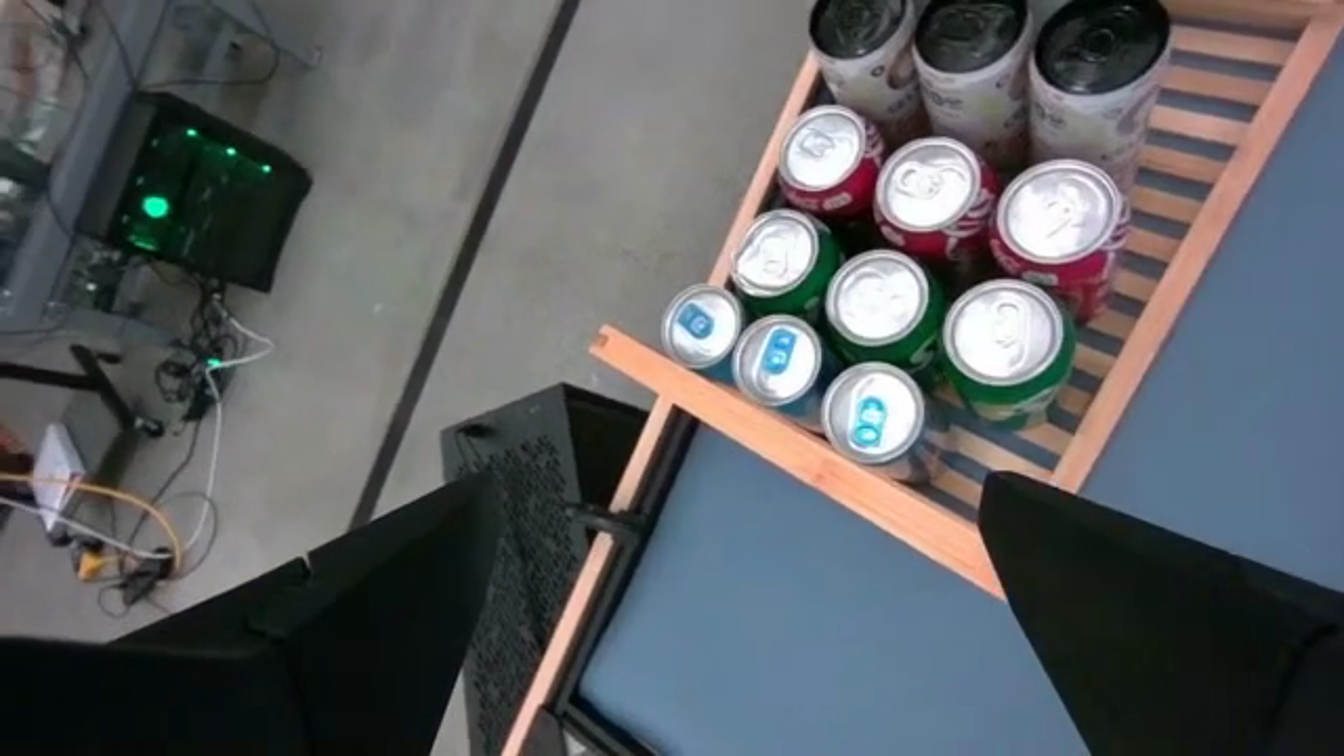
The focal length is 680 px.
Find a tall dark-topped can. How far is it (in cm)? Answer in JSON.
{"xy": [1103, 43], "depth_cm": 31.0}
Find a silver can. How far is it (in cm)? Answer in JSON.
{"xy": [702, 318], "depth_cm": 39.7}
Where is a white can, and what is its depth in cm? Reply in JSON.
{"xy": [862, 30], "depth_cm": 37.0}
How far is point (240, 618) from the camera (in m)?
0.061
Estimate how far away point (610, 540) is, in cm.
53.2
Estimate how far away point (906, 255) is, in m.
0.386
